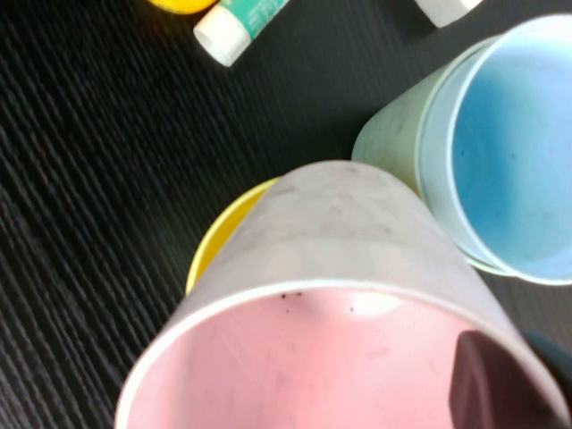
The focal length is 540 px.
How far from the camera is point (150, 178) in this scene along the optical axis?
22.8 centimetres

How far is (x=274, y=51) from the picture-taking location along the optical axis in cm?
23.6

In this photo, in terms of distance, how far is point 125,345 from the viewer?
23.1cm

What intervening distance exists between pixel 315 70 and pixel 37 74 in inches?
4.52

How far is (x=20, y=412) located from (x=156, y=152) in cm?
12.1

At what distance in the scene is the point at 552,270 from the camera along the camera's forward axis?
17.4 cm

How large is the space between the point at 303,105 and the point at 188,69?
52 mm

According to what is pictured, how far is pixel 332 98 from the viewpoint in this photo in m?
0.244

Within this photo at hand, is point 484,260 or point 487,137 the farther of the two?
point 487,137

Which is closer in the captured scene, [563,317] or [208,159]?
[208,159]

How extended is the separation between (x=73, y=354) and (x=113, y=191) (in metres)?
0.070

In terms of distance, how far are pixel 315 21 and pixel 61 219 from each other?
137 mm

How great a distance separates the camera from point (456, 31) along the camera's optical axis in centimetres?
25.5

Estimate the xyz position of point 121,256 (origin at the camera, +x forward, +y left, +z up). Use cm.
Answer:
(22.8, 6.6, -1.5)

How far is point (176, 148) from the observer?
0.229 metres

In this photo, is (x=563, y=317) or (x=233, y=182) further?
(x=563, y=317)

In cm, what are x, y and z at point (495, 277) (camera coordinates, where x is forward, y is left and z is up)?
(27.3, -10.9, -2.9)

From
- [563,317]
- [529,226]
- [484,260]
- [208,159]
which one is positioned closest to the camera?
[484,260]

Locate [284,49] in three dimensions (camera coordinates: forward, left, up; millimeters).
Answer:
(237, -3, 75)

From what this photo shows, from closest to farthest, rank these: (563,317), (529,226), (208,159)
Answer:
(529,226), (208,159), (563,317)

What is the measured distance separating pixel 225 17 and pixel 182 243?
9.4 cm

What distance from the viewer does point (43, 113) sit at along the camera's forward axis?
0.216m

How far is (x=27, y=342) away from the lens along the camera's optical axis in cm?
22.2
